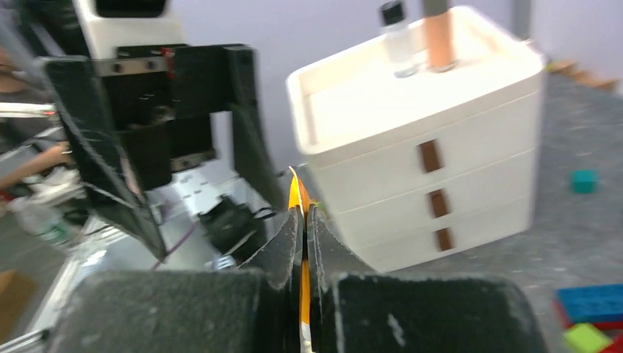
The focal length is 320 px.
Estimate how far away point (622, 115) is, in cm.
55.0
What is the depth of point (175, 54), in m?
0.210
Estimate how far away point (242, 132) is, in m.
0.238
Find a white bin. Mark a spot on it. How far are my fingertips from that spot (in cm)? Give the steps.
Where the fingertips would meet: pixel (306, 213), depth ≈ 15.0 cm
White bin: pixel (370, 115), depth ≈ 38.5 cm
Ahead = object depth − fingertip depth = 38.5 − 15.0 = 23.5 cm
Right of the fingertips ≈ 7.5 cm
Down from the fingertips ≈ -9.1 cm
Distance = √(ahead² + right² + down²) = √(23.5² + 7.5² + (-9.1)²) = 26.3 cm
